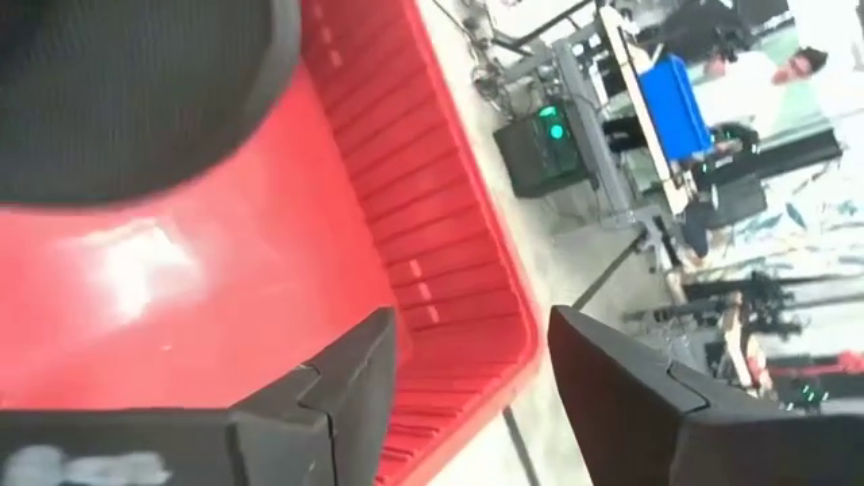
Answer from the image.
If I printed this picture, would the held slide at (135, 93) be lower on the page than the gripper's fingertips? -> no
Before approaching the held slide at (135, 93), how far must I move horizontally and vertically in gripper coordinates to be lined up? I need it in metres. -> 0.077 left / 0.053 up
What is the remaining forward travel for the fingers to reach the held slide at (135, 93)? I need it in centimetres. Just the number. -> 0.6
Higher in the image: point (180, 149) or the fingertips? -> point (180, 149)
